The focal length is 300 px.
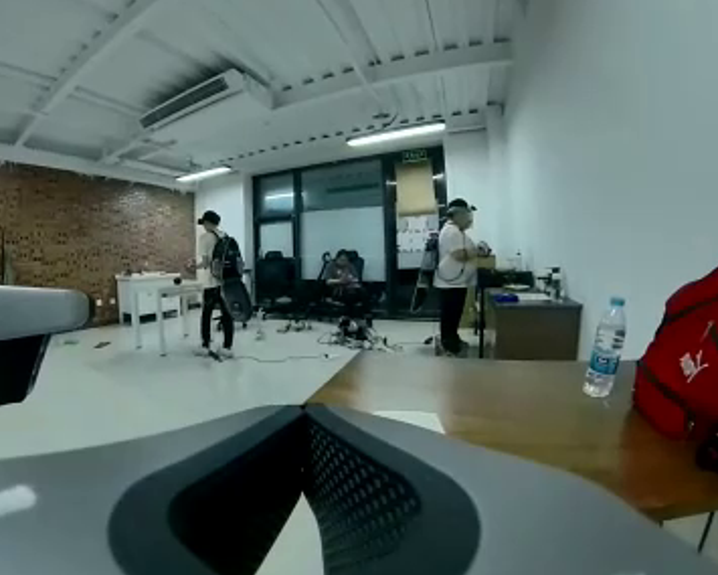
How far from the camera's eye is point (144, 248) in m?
4.360

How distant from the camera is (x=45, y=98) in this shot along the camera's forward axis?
5.701ft

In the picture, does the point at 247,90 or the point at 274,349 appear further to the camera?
the point at 274,349

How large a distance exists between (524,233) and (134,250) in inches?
215.08

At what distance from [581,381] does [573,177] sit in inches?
52.71

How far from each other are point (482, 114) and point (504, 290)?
2.716 m

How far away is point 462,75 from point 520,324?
2643mm

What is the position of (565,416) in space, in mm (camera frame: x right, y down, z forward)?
(407, 253, 541)

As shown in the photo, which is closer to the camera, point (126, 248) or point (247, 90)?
point (247, 90)

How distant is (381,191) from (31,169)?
510.6 cm

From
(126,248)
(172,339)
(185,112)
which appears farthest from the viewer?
(126,248)

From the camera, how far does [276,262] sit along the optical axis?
486.7 cm

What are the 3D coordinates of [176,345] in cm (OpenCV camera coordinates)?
(-208.5, 71.1, 315.0)

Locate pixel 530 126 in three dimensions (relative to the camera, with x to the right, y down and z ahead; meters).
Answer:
(1.425, -1.251, 2.166)

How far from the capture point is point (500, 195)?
346.7cm

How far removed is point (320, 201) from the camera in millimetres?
4779

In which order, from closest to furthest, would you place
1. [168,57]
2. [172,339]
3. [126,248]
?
[168,57]
[172,339]
[126,248]

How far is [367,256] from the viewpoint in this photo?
463.3cm

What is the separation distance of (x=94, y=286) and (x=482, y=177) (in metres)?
5.778

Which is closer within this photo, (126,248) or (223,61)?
(223,61)

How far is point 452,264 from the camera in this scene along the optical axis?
285.1 cm

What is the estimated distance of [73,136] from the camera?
2.696 meters

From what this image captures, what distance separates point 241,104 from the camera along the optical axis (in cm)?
249.5
